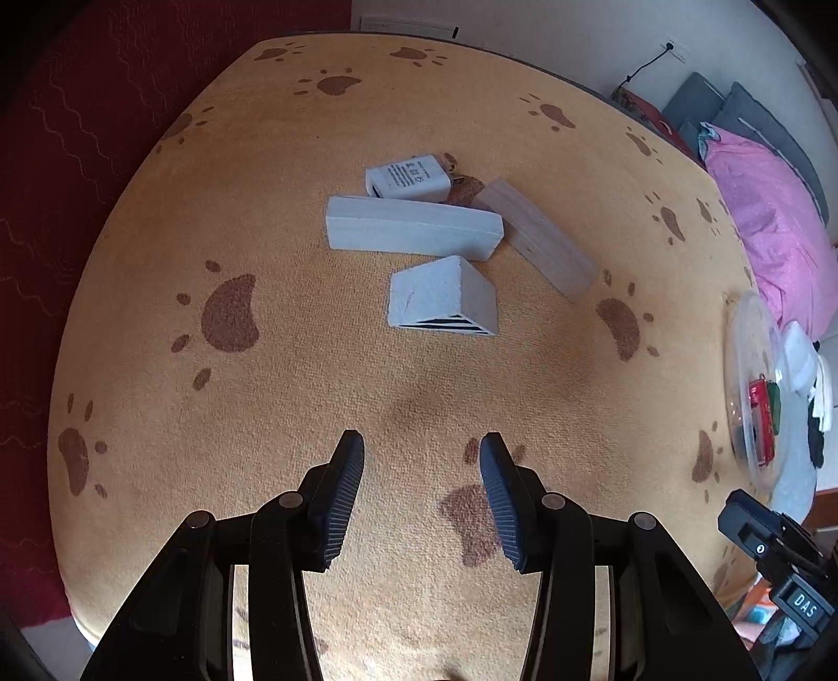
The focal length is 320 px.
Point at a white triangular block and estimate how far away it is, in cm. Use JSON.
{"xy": [443, 304], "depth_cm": 14.5}
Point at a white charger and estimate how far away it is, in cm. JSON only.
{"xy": [409, 177], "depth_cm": 16.5}
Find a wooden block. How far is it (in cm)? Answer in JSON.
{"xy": [537, 244], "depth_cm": 17.6}
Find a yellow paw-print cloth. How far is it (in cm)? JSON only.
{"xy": [315, 393], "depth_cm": 15.0}
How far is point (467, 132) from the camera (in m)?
0.21
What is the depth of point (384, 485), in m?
0.14
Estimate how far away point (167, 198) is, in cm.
16.0
